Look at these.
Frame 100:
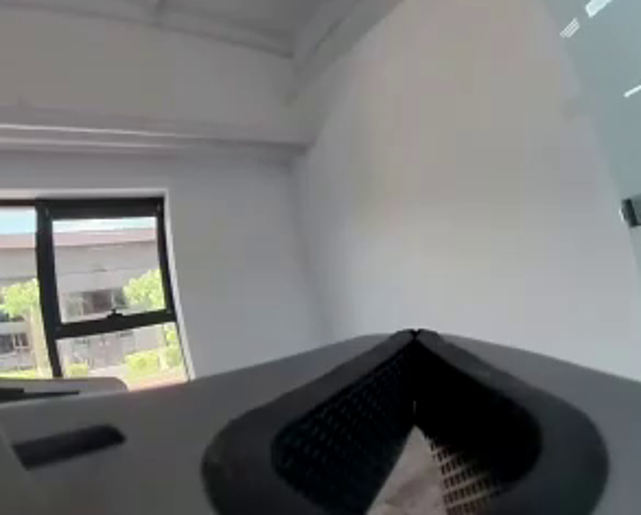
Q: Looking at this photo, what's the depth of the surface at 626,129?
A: The scene depth at the surface at 626,129 is 0.53 m.
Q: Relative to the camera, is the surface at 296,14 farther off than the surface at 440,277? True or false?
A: True.
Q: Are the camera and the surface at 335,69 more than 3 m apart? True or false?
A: False.
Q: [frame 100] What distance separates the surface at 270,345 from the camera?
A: The distance between the lens and the surface at 270,345 is 2.73 m.
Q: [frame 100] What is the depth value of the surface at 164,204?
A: In camera coordinates, the surface at 164,204 has a depth of 2.49 m.
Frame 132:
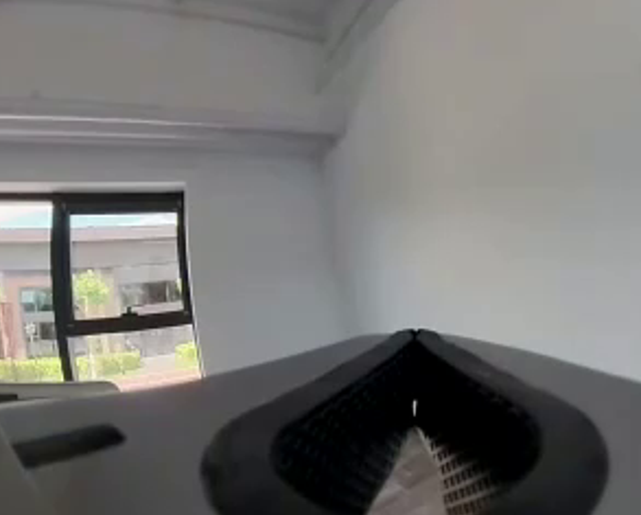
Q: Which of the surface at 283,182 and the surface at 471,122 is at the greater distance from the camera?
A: Between the surface at 471,122 and the surface at 283,182, the one that lies farther from the camera is the surface at 283,182.
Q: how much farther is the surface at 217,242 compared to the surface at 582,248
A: Measured from the camera, the surface at 217,242 sits behind the surface at 582,248 by 1.51 m.
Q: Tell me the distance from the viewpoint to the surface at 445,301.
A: In camera coordinates, the surface at 445,301 has a depth of 1.53 m.
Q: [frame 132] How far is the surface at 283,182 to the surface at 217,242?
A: From the surface at 283,182 to the surface at 217,242 it is 0.65 m.
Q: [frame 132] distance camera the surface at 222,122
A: The scene depth at the surface at 222,122 is 1.93 m.
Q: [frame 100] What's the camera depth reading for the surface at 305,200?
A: Looking through the camera, the surface at 305,200 is about 2.75 m away.
